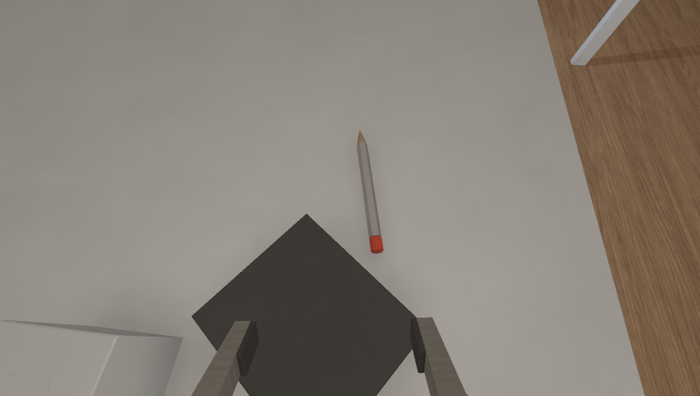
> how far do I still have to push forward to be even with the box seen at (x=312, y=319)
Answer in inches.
1.7
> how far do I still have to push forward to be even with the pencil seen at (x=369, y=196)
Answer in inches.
5.2
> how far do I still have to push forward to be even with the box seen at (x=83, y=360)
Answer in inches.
0.4
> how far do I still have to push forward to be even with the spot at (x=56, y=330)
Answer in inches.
0.8
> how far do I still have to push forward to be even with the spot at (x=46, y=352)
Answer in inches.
0.5
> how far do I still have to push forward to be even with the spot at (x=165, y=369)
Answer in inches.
1.6
